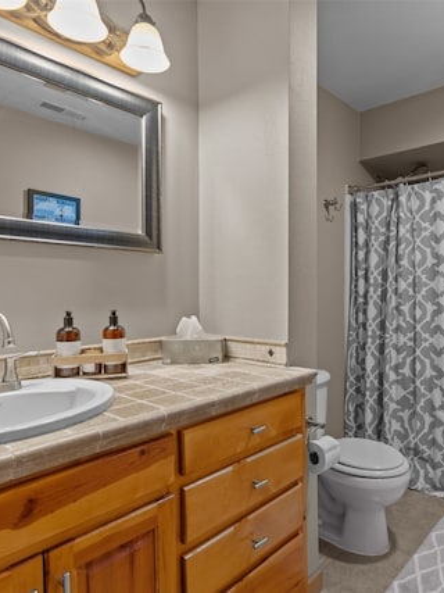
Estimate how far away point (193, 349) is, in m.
1.628
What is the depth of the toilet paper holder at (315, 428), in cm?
167.6
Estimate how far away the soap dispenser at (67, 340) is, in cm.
132.6
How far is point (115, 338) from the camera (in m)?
1.394
